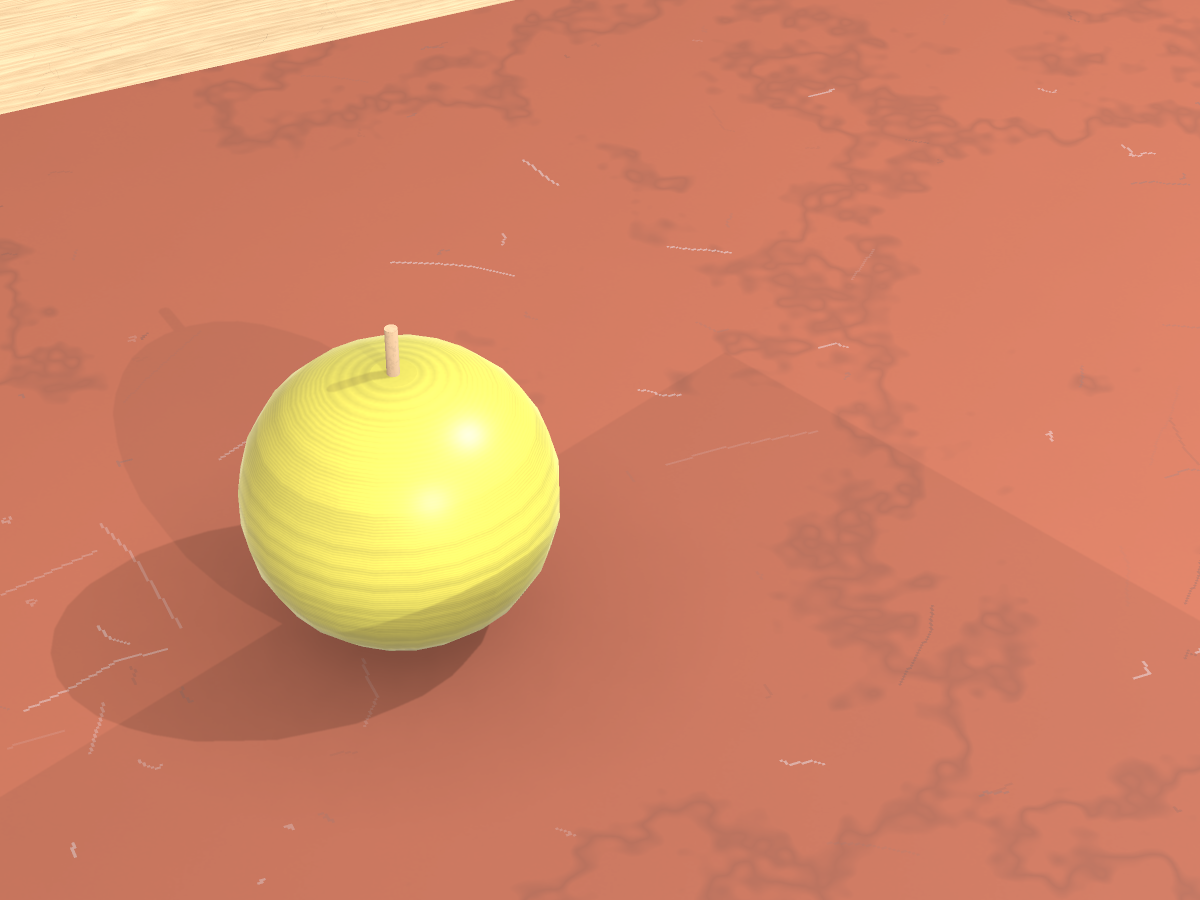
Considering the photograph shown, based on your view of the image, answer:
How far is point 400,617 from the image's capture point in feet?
2.056

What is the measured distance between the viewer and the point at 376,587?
0.621 m

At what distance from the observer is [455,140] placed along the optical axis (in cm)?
79.6

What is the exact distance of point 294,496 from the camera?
2.041 feet

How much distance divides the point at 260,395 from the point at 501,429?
10.6 centimetres

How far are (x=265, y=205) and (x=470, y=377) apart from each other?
0.158m

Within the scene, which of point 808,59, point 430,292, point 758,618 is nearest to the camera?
point 758,618

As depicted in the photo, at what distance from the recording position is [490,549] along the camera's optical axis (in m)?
0.624

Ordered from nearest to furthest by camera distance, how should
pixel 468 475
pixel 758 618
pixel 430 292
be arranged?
pixel 468 475, pixel 758 618, pixel 430 292

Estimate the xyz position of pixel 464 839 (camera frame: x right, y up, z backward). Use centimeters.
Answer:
(-2.4, -7.0, -61.2)

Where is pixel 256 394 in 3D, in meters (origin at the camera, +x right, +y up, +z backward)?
(-0.072, 0.012, -0.718)

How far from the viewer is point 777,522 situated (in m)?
0.683

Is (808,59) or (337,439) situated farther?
(808,59)

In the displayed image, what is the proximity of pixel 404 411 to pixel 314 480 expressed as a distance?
0.068 ft

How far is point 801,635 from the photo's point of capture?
656mm

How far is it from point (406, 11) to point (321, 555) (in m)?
1.960

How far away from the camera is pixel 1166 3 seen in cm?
84.3

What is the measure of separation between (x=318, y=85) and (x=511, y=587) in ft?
0.720

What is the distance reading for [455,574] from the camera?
24.50 inches

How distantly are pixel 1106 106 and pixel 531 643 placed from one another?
0.765 feet

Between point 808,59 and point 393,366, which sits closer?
point 393,366

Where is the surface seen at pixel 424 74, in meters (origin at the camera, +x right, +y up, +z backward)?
(-0.042, 0.090, -0.820)
